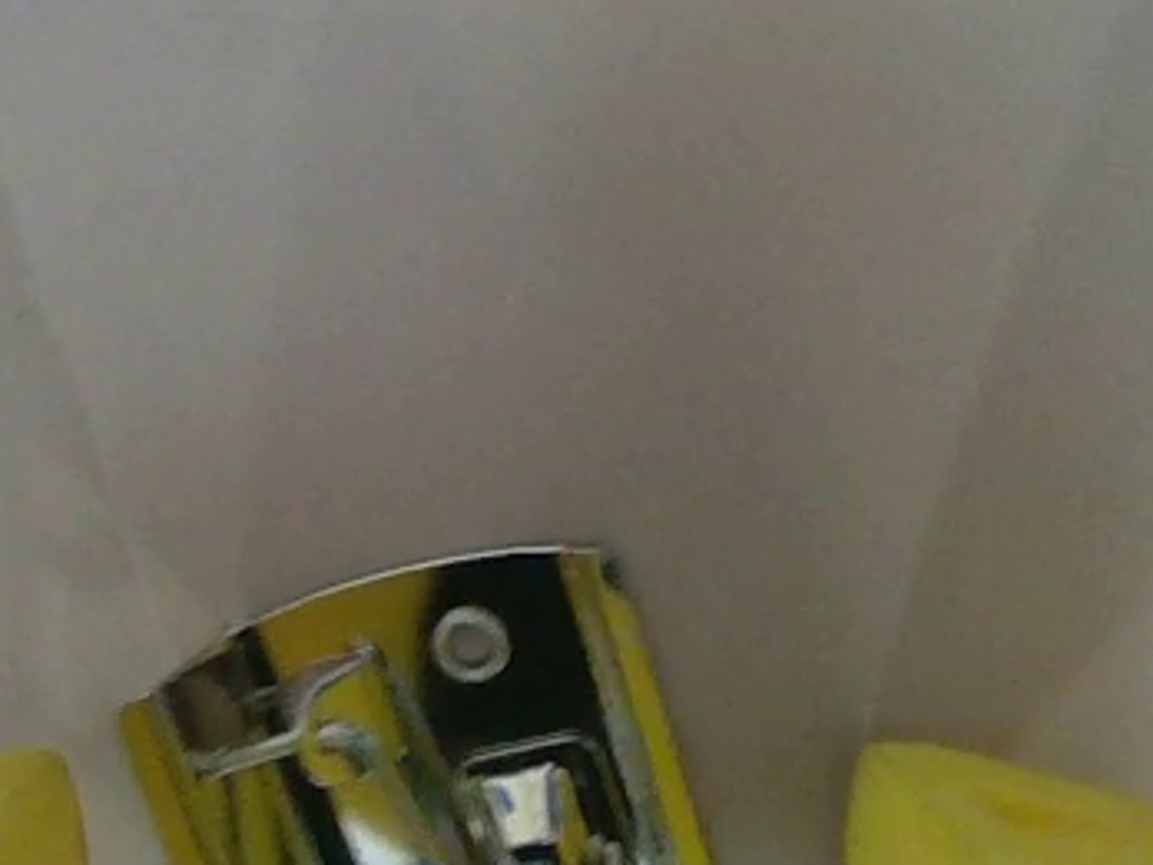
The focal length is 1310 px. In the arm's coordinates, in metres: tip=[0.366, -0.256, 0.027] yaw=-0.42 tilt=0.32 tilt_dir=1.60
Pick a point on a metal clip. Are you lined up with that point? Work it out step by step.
Metal clip: pixel (442, 863)
Going straight down, the gripper lands at: (470, 790)
Offset right in the picture ≈ -0.002 m
Offset up in the picture ≈ -0.006 m
Picture right, in the arm's axes = (cos(yaw), sin(yaw)) = (cos(-0.42), sin(-0.42)) = (0.913, -0.408)
Picture up, in the arm's axes = (-sin(yaw), cos(yaw)) = (0.408, 0.913)
Move = offset right × picture right + offset up × picture up = -0.002 × (0.913, -0.408) + (-0.006) × (0.408, 0.913) = (-0.004, -0.005) m
Goal = tip + move = (0.366, -0.256) + (-0.004, -0.005) = (0.362, -0.261) m
Distance to move = √((-0.004)² + (-0.005)²) = 0.006 m
Lined up (within 0.02 m)? 0.006 < 0.02, so yes
